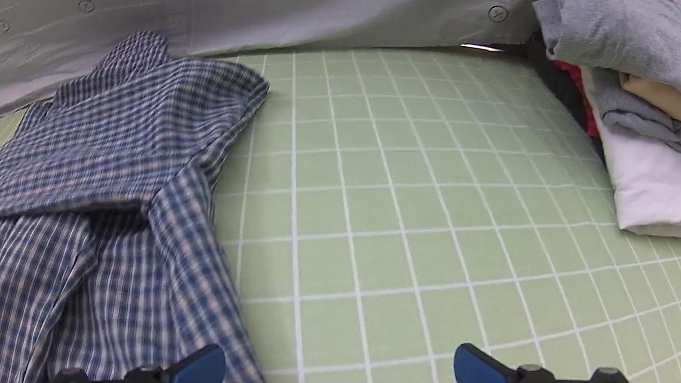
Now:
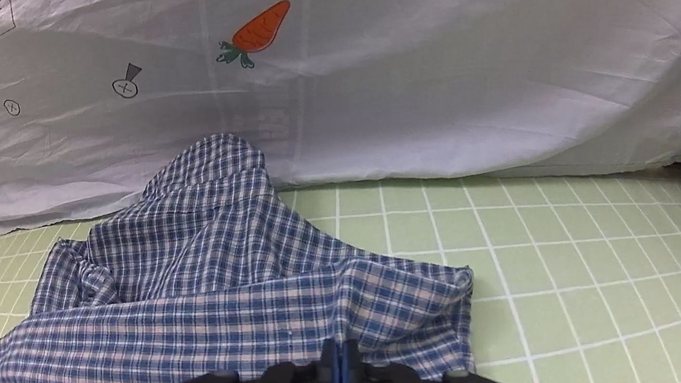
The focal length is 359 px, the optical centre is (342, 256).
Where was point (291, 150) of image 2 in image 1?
[185, 38]
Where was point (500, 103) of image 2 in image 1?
out of view
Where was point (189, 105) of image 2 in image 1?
[125, 15]
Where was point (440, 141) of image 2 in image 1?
[278, 26]
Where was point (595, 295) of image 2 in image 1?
[363, 99]
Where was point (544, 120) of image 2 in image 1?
[351, 7]
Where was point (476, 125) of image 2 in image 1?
[302, 14]
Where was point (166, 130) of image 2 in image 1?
[109, 32]
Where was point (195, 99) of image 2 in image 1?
[129, 10]
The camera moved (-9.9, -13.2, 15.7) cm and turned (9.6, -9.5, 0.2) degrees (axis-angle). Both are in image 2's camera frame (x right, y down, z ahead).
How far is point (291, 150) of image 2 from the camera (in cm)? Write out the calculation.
Same point in image 1: (185, 38)
Lens distortion: too large to triangulate
Depth: about 31.2 cm
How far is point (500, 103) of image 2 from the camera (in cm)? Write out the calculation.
Same point in image 1: out of view, so can't triangulate
Depth: about 26.0 cm
